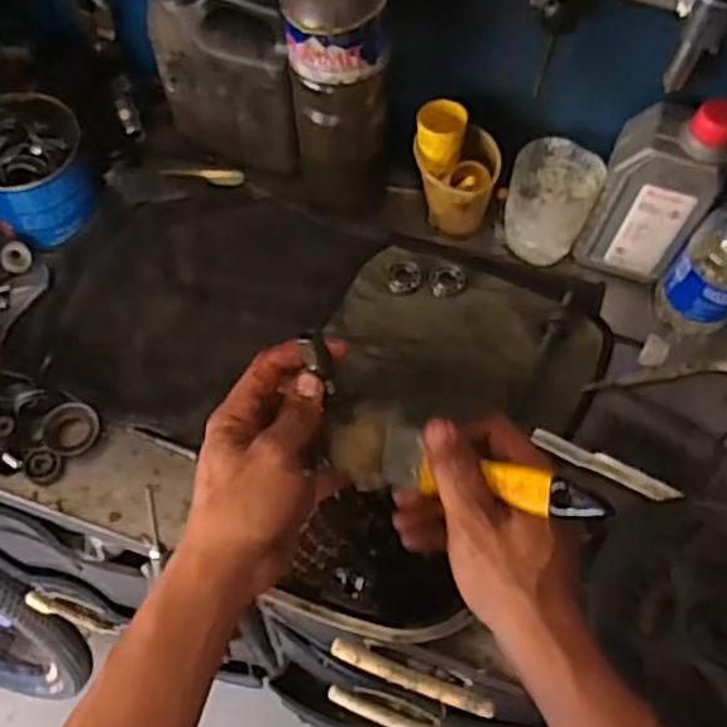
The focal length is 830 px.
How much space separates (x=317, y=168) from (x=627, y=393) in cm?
31.7

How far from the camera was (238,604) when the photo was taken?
439 mm

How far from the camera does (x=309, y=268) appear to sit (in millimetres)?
736

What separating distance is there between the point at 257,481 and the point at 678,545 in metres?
0.327

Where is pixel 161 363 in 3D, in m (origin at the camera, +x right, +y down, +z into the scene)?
(-0.166, 0.000, 0.674)

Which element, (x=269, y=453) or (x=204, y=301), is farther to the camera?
(x=204, y=301)

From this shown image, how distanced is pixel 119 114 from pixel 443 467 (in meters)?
0.533

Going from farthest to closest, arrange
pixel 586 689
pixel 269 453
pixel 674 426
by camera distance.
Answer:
pixel 674 426, pixel 269 453, pixel 586 689

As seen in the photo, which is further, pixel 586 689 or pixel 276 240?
pixel 276 240

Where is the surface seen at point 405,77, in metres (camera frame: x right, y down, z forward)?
(0.035, -0.240, 0.703)

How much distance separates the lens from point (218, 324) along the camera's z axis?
0.706 meters

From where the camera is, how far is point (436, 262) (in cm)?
73.3

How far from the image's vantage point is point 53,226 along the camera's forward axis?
0.723 m

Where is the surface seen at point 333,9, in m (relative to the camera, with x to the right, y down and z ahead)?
(-0.021, -0.241, 0.570)

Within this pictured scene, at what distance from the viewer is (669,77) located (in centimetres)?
60.3

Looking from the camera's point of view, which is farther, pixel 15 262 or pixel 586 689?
pixel 15 262

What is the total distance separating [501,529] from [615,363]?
33.3 cm

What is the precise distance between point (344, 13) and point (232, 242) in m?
0.242

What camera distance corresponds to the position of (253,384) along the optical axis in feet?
1.577

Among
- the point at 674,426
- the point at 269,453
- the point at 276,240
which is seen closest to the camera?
the point at 269,453

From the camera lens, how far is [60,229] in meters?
0.728

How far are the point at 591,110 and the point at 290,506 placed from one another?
42.3 centimetres

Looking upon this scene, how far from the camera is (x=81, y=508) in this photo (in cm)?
62.9
